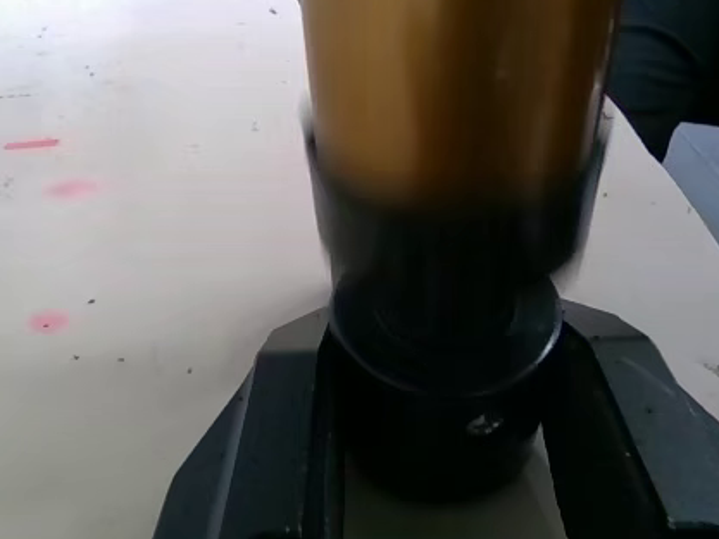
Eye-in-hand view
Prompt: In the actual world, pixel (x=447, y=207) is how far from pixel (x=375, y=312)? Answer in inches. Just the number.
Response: 0.8

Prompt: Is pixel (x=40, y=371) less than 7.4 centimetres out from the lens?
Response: No.

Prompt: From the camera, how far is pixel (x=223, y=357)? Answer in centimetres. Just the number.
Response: 10.8

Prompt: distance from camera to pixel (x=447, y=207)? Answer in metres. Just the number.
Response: 0.061

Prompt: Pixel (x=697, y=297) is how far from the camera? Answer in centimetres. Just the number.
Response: 12.0

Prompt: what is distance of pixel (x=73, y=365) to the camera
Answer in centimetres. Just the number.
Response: 10.7

